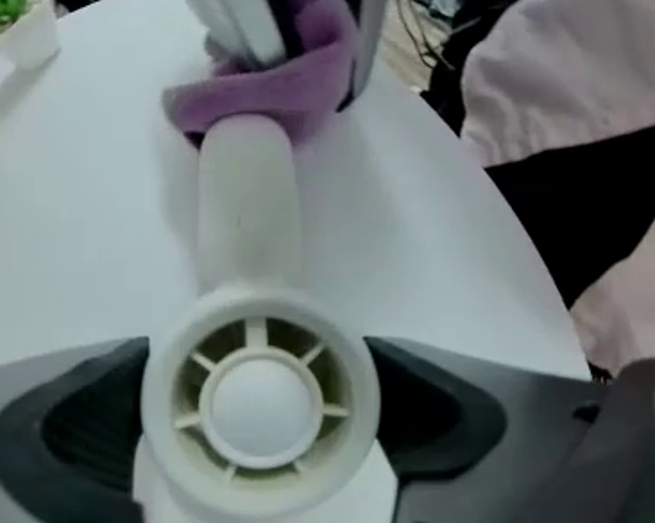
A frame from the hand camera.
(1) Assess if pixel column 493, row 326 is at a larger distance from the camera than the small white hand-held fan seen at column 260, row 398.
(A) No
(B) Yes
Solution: B
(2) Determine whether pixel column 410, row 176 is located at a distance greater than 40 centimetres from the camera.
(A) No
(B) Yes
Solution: A
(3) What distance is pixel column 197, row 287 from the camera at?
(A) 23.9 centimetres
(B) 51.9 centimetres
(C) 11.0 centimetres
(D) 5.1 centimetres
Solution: C
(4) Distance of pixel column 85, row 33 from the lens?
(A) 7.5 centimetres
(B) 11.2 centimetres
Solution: B
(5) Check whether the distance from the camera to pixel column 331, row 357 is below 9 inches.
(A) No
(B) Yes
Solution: B
